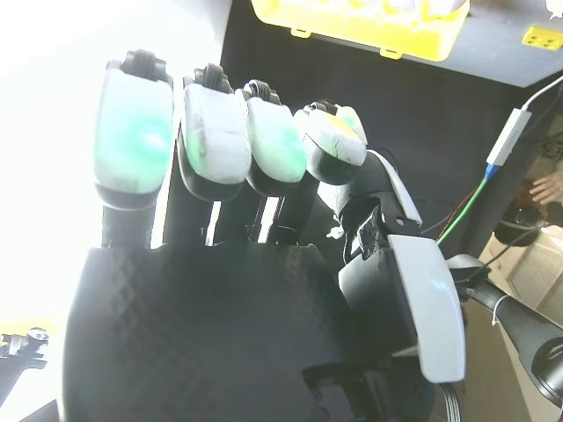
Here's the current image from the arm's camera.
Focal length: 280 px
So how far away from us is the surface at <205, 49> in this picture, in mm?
around 491 mm
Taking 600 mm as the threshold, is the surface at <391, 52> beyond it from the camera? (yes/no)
no
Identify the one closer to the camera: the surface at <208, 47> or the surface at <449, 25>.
the surface at <449, 25>
